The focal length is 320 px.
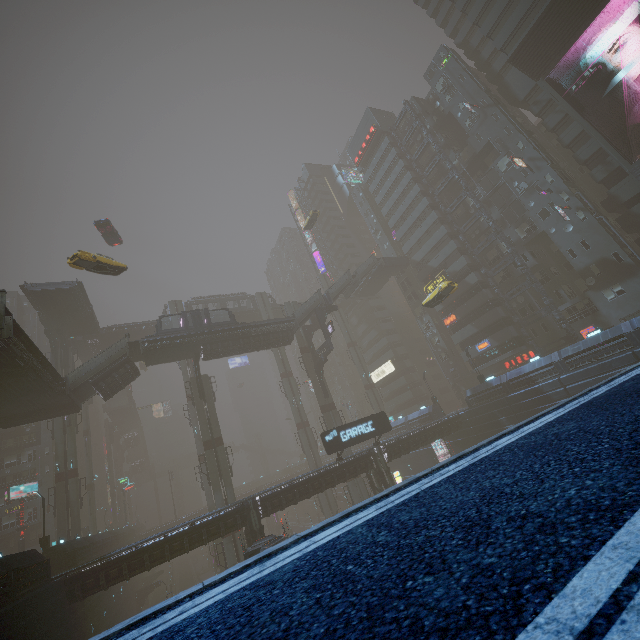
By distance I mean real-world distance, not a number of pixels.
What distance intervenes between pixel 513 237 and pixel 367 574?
165 feet

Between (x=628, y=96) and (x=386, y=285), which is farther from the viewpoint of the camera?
(x=386, y=285)

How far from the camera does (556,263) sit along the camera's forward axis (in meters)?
43.3

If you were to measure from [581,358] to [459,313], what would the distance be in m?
21.2

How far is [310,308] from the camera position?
1780 inches

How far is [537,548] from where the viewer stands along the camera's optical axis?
1.76 m

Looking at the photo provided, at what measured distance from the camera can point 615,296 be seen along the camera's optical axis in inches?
1377

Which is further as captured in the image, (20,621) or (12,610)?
(20,621)

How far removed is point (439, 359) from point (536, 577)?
57614 mm

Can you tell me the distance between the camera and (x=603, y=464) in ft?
8.63

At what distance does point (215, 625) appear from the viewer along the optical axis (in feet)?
8.01

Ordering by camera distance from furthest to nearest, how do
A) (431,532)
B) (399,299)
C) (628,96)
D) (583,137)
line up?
(399,299)
(628,96)
(583,137)
(431,532)

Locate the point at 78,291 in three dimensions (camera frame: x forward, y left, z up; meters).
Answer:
(40.34, 30.45, 3.59)

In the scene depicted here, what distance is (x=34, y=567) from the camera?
18.5m

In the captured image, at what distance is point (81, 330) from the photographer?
46.2m

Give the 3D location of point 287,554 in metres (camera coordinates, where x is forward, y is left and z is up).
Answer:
(3.70, 0.38, -2.71)

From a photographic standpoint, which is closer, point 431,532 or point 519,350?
point 431,532

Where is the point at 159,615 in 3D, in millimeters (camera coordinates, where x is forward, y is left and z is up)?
(3375, 1693, -3117)

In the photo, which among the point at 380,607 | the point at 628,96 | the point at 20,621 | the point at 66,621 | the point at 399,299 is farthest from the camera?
the point at 399,299

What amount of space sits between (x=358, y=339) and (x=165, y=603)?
74.9m

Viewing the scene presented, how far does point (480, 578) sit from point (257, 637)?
55.6 inches

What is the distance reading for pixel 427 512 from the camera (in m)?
3.20

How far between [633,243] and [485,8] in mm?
34154
